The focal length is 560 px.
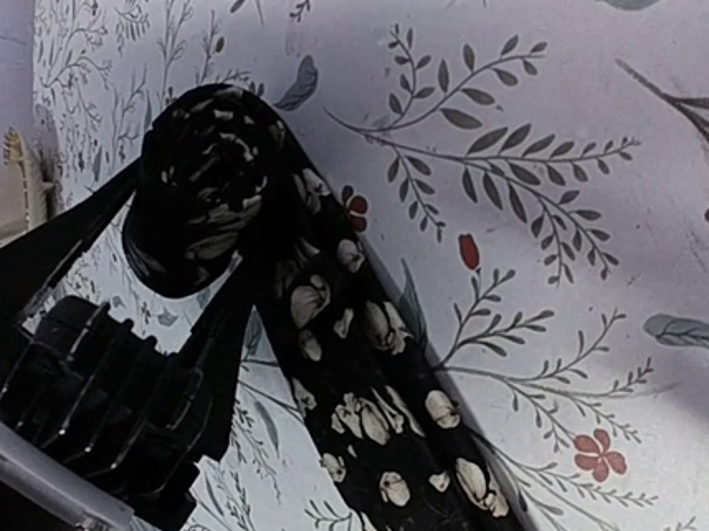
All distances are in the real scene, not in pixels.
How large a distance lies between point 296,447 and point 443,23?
0.565 feet

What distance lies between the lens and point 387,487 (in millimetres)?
175

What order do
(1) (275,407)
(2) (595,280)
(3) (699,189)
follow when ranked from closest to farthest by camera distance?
(3) (699,189) → (2) (595,280) → (1) (275,407)

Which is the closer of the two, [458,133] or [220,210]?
[458,133]

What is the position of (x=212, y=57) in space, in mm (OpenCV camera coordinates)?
(-62, -92, 233)

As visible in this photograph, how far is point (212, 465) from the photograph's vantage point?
30.4 cm

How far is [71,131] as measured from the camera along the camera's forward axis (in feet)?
1.423

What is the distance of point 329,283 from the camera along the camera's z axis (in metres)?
0.177

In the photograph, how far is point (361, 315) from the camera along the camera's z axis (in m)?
0.176

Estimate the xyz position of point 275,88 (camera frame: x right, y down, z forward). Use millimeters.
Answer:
(-29, -66, 202)

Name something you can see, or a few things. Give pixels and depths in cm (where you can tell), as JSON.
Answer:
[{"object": "small roll", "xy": [200, 196], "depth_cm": 17.6}, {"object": "tie", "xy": [366, 411]}]

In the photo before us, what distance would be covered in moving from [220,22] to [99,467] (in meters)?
0.183

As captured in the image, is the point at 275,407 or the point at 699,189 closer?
the point at 699,189

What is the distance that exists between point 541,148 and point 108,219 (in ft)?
0.436

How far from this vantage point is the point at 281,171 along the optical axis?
0.193 metres

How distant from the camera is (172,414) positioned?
0.512 feet

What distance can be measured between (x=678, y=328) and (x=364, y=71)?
11.4 cm

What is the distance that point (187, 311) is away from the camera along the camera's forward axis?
0.946 ft
